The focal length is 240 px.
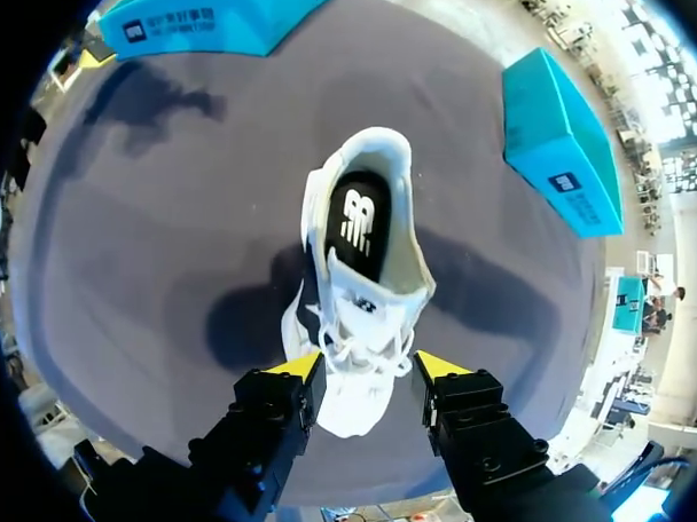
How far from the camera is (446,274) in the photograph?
0.942 ft

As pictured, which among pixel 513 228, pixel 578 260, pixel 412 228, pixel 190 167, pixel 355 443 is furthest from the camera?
pixel 578 260

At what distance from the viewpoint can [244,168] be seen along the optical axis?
9.06 inches

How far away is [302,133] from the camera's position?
0.805 feet

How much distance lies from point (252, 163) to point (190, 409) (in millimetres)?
298

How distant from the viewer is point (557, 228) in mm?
365

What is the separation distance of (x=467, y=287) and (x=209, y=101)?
0.419 metres

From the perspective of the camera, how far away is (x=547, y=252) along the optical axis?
13.82 inches

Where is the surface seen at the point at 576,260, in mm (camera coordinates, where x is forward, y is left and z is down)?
(392, -550, -4)

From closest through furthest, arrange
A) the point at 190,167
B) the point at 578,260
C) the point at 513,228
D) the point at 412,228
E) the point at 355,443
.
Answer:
the point at 412,228
the point at 190,167
the point at 355,443
the point at 513,228
the point at 578,260

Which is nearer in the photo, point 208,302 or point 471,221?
point 208,302

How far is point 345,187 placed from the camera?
0.194m

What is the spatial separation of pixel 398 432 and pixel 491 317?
217mm

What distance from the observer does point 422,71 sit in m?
0.288

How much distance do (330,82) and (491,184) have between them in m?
0.277

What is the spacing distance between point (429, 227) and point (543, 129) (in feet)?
0.844

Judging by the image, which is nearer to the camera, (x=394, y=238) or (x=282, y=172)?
(x=394, y=238)

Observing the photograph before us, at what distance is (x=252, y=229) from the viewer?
233mm

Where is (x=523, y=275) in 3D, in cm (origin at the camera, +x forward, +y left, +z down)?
(32.9, -29.3, 2.4)

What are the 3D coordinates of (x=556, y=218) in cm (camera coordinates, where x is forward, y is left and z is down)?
(36.5, -43.8, -9.5)

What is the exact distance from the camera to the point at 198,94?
0.690 feet

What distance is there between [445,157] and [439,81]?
0.507 feet
